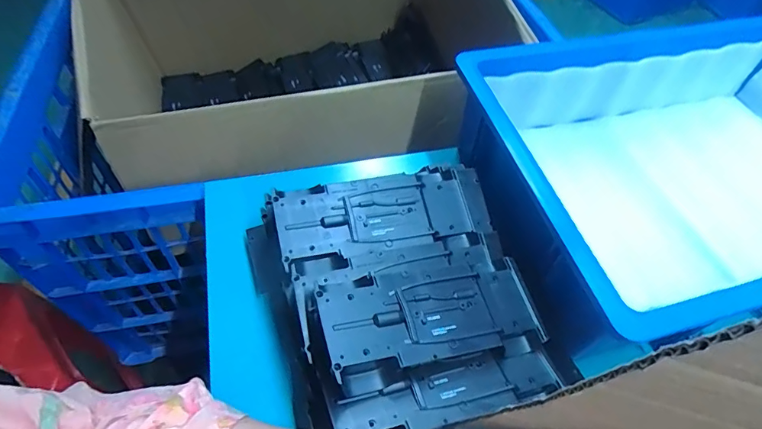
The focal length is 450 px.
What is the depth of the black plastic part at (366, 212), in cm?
38.8
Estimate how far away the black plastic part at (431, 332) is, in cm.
33.3
